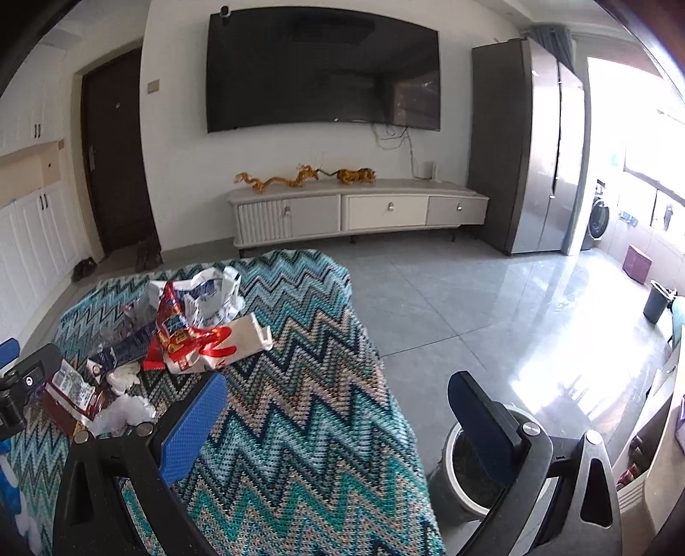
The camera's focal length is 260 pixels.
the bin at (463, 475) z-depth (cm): 46
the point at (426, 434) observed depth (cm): 66
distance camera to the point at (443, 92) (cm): 143
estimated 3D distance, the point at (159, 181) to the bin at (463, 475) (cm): 205
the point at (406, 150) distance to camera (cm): 165
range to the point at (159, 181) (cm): 130
